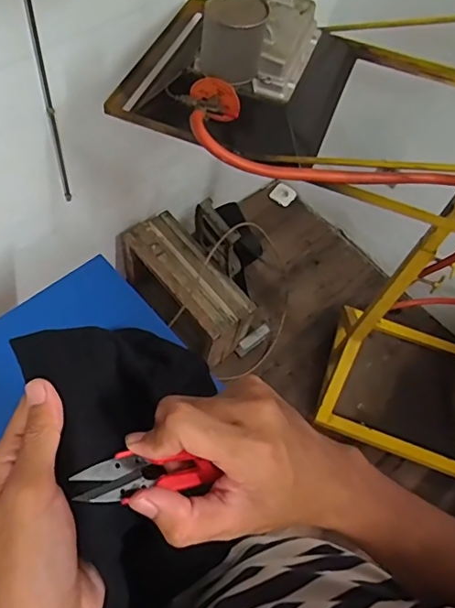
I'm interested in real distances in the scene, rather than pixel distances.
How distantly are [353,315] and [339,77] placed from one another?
819 mm

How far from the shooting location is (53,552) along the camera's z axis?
0.231 m

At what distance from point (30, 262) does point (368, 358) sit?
1053mm

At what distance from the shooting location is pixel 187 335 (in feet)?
5.300

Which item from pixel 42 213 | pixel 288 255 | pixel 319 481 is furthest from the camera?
pixel 288 255

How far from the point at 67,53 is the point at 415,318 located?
135.4 centimetres

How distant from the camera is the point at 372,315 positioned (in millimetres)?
1358

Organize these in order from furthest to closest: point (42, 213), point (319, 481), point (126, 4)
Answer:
point (42, 213), point (126, 4), point (319, 481)

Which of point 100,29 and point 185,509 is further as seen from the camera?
point 100,29

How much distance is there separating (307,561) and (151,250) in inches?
42.27

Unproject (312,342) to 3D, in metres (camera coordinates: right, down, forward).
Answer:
(0.270, 0.123, 1.688)

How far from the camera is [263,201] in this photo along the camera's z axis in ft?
6.159

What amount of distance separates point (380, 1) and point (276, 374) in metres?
1.094

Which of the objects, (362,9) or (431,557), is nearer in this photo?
(431,557)

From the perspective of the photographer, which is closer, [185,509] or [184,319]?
[185,509]

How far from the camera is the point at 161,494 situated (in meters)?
0.258

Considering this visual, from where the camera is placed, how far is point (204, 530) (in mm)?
258

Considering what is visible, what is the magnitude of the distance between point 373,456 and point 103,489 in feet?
4.634

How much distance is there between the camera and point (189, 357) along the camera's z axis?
0.724 meters

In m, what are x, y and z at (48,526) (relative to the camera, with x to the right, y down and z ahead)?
(-0.082, 0.101, 0.232)

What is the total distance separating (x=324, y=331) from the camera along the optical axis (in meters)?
1.706

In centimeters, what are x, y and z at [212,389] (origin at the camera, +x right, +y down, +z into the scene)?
(-2.2, 12.2, 74.4)

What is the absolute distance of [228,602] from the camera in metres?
0.427
